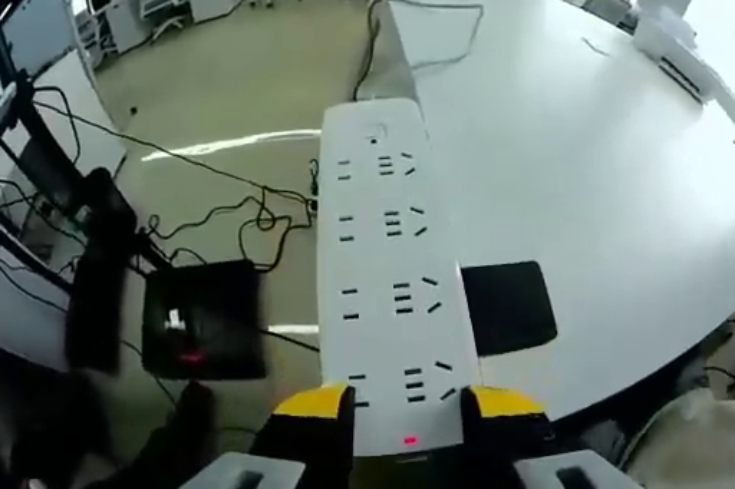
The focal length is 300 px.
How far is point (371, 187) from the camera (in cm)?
17.3
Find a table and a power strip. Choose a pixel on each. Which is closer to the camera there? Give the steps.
Table: pixel (612, 177), depth ~ 23.2 cm
Power strip: pixel (386, 281), depth ~ 14.7 cm
Comparison: 14.7 < 23.2
Closer to the camera: power strip
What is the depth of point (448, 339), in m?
0.135
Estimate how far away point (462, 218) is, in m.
0.185
